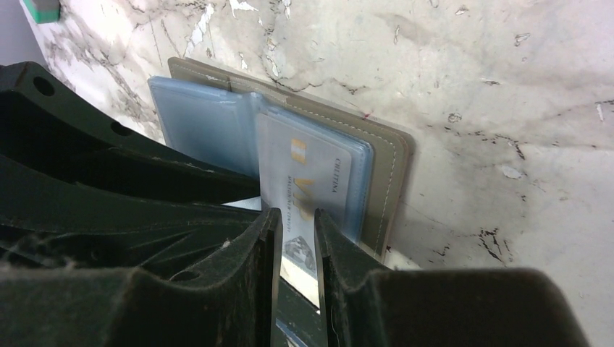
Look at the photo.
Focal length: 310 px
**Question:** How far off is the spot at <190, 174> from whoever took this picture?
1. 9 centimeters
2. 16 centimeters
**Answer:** 2

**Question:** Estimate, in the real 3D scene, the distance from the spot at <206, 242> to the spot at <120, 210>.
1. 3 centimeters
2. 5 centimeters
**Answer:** 2

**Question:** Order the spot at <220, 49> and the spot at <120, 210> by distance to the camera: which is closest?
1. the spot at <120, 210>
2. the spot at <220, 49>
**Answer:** 1

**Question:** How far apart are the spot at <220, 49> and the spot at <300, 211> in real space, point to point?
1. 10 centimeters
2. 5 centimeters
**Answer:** 1

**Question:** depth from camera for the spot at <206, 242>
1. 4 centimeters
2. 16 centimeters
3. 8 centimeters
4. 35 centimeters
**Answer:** 2

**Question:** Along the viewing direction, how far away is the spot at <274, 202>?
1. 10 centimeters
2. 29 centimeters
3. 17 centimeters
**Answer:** 3

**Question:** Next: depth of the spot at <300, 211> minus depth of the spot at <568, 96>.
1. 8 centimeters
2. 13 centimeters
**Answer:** 1

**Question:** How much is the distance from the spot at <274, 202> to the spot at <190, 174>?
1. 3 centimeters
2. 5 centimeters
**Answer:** 2

